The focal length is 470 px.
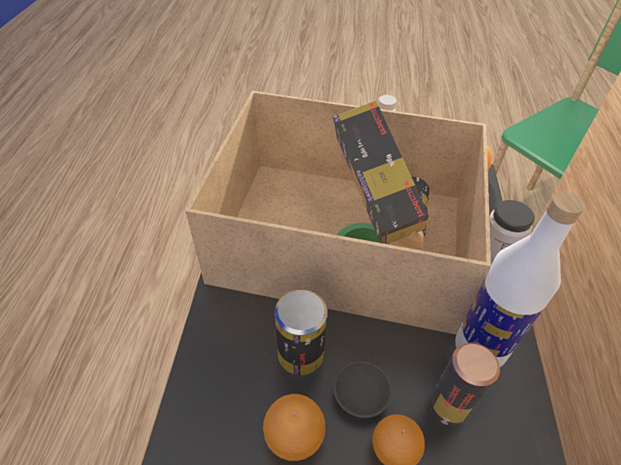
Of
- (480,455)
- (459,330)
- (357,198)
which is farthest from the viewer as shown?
(357,198)

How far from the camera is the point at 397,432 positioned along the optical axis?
1.833 ft

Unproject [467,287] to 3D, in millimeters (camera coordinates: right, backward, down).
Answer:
(207, -623, 73)

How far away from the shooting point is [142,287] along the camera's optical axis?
5.694 ft

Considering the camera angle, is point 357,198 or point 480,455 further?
point 357,198

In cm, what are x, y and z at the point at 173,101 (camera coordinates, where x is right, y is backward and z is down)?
(-73.0, -252.1, -70.1)

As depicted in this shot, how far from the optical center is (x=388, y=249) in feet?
1.98

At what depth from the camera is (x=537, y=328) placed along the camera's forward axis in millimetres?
1046

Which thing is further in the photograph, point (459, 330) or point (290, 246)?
point (459, 330)

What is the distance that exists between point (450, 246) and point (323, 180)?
272mm

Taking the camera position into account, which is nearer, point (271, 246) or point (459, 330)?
point (271, 246)

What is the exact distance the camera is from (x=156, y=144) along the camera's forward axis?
2279 mm

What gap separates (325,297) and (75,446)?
1.09m

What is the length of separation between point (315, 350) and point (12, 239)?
173.0cm

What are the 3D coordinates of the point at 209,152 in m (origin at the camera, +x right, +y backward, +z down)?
(-0.481, -2.247, -0.381)

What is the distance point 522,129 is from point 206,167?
133.1cm

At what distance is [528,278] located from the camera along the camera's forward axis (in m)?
0.53

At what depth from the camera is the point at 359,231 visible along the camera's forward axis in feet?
2.58

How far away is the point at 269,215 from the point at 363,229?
0.18m

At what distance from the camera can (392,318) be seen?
0.72 metres

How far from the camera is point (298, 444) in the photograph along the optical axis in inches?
21.51

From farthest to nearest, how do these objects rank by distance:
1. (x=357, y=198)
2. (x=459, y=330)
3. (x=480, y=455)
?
(x=357, y=198), (x=459, y=330), (x=480, y=455)

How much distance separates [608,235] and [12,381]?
5.471ft
